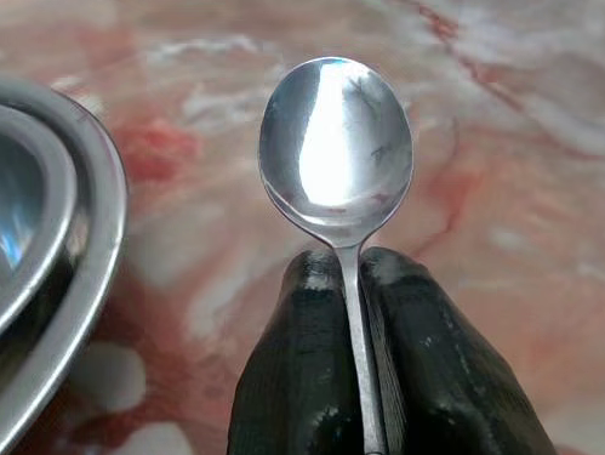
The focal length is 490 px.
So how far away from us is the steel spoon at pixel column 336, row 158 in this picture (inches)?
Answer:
4.8 in
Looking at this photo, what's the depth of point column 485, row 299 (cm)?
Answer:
15.8 cm
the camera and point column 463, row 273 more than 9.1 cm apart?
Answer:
Yes
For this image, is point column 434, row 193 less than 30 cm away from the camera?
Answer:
Yes
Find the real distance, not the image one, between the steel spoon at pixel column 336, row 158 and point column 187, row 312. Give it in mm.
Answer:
70 mm
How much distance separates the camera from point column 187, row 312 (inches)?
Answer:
6.1 in
